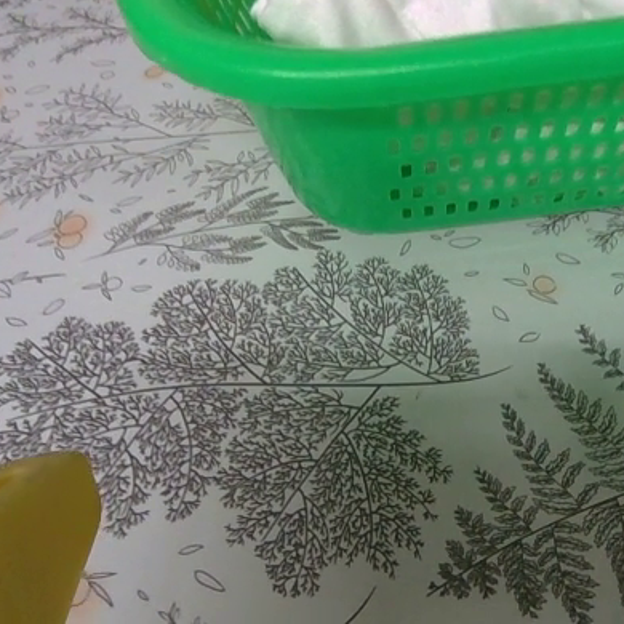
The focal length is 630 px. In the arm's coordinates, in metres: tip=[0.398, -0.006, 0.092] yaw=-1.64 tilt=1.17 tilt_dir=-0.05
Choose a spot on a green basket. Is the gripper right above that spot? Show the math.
Green basket: at (517, 124)
Where the gripper would land: (417, 599)
Offset right in the picture: about 0.032 m
Offset up in the picture: about 0.104 m
Picture right, in the arm's axes = (cos(yaw), sin(yaw)) = (cos(-1.64), sin(-1.64)) = (-0.069, -0.998)
Picture up, in the arm's axes = (-sin(yaw), cos(yaw)) = (0.998, -0.069)
Move = offset right * picture right + offset up * picture up = 0.032 * (-0.069, -0.998) + 0.104 * (0.998, -0.069) = (0.102, -0.039) m
New position = tip + move = (0.398, -0.006) + (0.102, -0.039) = (0.500, -0.045) m
Distance to move = sqrt(0.102^2 + (-0.039)^2) = 0.109 m
Lined up (within 0.02 m)? 0.109 >= 0.02, so no
